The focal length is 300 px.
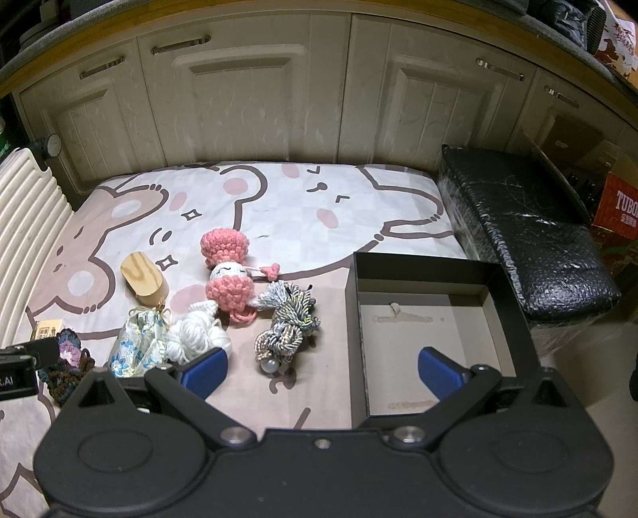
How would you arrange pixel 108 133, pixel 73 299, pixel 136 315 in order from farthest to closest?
pixel 108 133 → pixel 73 299 → pixel 136 315

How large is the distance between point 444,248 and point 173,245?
16.03 inches

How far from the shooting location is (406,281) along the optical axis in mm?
352

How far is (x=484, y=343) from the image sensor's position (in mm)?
332

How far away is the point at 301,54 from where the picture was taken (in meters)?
0.367

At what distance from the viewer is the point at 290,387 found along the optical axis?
11.28 inches

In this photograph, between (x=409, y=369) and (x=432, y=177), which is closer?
(x=409, y=369)

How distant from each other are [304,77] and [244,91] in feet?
0.338

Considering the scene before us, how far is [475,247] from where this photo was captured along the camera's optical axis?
15.44 inches

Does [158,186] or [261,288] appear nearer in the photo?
[261,288]

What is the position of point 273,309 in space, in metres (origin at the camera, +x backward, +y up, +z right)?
(-0.329, -0.036, -0.058)

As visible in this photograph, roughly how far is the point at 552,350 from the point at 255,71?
69.1cm

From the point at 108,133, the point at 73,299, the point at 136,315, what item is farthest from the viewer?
the point at 108,133

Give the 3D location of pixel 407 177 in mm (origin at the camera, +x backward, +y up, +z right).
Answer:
(-524, 186, 155)

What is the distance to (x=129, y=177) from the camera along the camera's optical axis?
19.52 inches

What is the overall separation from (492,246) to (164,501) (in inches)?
16.27

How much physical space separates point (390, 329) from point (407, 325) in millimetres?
22

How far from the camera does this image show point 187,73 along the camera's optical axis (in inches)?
14.52

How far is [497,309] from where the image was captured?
33.2cm

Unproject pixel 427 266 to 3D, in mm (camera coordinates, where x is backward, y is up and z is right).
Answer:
(-334, 12, 119)

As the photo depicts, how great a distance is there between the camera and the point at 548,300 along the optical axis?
11.66 inches

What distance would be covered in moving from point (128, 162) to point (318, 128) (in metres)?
0.404

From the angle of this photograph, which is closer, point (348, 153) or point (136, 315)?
point (136, 315)
